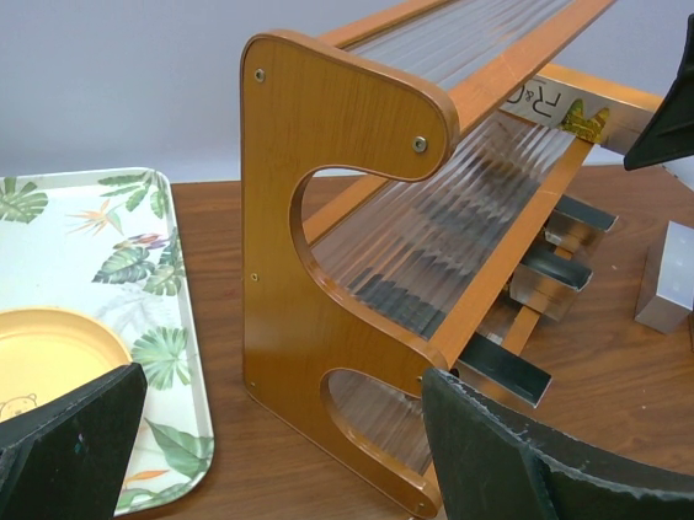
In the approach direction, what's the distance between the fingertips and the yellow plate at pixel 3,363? 15.8 cm
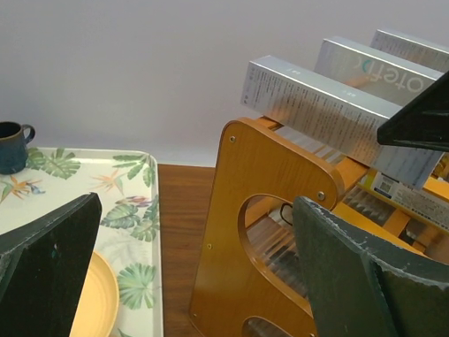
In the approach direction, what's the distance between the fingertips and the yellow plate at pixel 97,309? 5.6 cm
